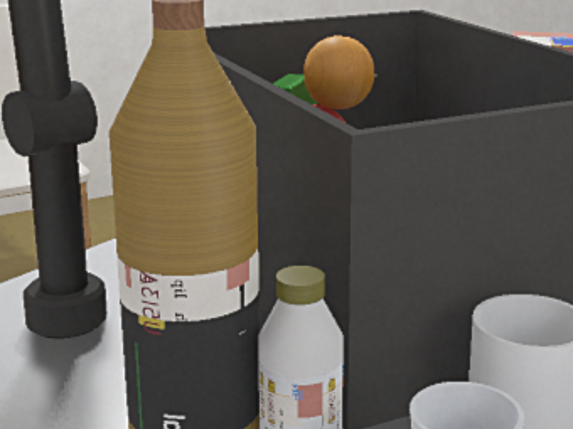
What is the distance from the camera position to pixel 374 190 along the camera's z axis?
0.642 m

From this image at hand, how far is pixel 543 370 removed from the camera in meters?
0.625

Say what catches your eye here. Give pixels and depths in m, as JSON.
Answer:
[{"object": "mug", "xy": [545, 376], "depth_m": 0.627}, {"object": "bottle", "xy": [300, 386], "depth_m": 0.611}]

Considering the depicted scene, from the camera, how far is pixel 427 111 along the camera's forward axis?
1081mm

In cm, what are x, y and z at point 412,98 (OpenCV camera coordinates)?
(14.2, -13.2, 109.7)

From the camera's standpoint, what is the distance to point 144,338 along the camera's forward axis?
0.604 metres

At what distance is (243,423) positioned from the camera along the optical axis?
25.02 inches

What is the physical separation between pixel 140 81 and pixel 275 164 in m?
0.197

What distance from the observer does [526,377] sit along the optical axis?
629mm

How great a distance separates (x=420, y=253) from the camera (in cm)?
67.5

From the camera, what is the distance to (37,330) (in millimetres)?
835

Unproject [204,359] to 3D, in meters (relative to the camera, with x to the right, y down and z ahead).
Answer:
(-0.049, 0.087, 0.602)
